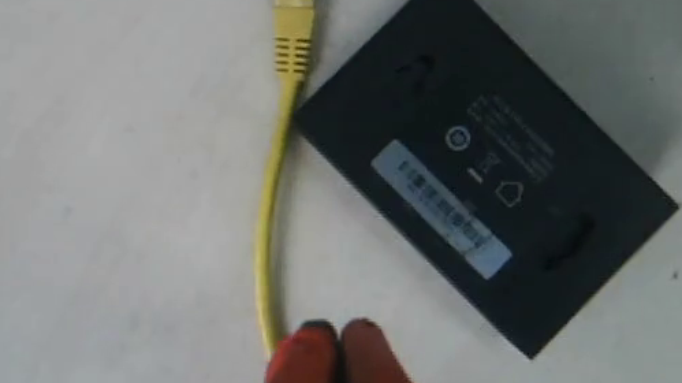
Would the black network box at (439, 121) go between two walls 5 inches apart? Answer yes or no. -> yes
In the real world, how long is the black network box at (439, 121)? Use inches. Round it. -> approximately 3 inches
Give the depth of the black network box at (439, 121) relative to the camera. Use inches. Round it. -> approximately 6 inches
